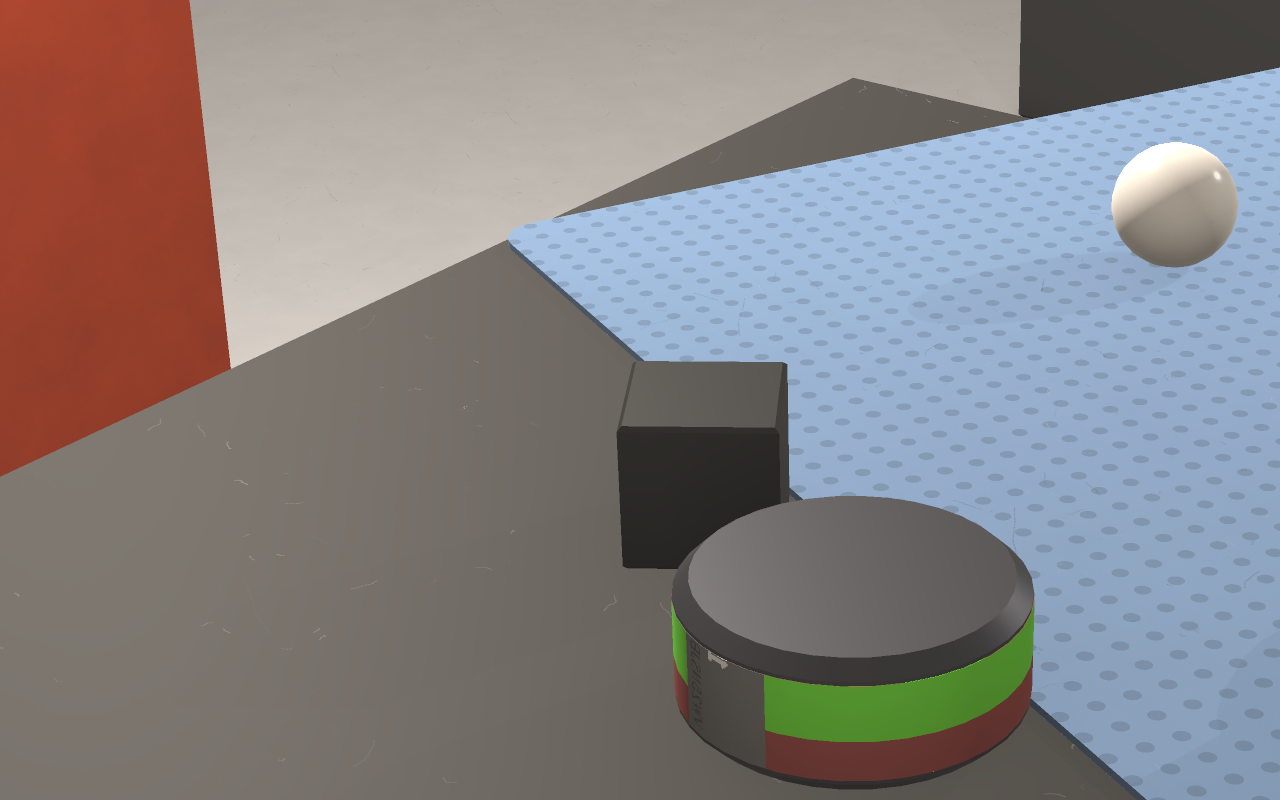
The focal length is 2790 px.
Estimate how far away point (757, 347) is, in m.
0.85
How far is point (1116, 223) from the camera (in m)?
0.89
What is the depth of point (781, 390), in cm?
73.4
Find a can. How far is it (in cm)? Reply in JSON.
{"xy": [853, 641], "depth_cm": 62.5}
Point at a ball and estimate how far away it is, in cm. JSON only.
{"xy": [1175, 205], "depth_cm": 87.0}
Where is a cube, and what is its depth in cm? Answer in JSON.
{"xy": [698, 453], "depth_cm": 71.7}
